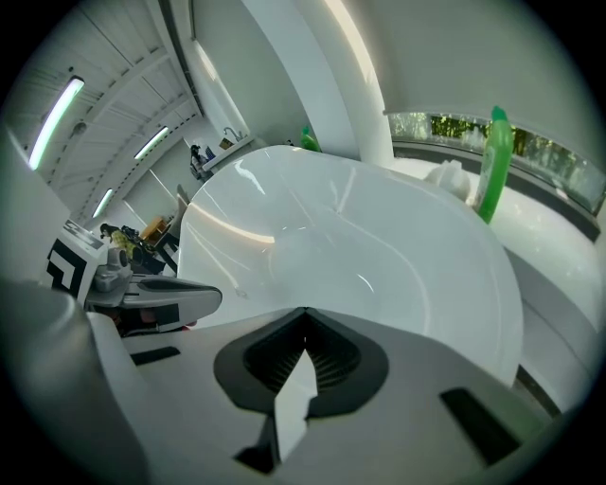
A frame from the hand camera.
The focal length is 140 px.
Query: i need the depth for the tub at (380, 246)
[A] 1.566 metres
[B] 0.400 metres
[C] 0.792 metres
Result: B
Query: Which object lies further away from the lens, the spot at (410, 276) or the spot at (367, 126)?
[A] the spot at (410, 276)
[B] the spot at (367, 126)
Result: B
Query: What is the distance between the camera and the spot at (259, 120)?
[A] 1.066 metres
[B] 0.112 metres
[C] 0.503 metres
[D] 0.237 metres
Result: A
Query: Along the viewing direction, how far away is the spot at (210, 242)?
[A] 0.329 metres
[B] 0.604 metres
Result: B
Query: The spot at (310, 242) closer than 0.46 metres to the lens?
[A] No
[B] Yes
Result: A
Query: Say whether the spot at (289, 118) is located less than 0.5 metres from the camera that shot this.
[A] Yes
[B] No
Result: B
